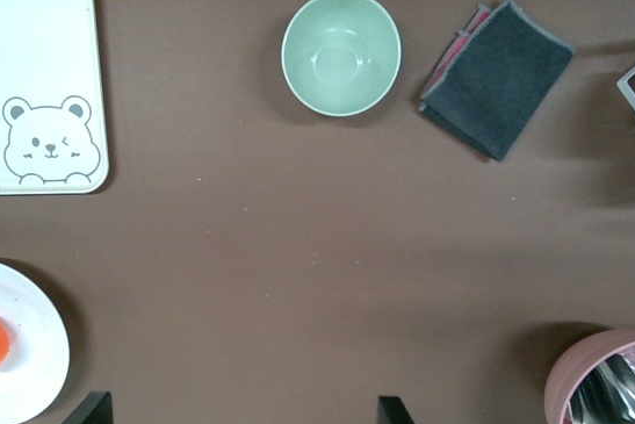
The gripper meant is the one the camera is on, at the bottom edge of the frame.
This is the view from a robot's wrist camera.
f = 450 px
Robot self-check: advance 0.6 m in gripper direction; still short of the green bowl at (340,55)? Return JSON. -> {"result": false}
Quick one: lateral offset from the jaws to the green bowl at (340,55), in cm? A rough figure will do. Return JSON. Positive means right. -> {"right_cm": 8}
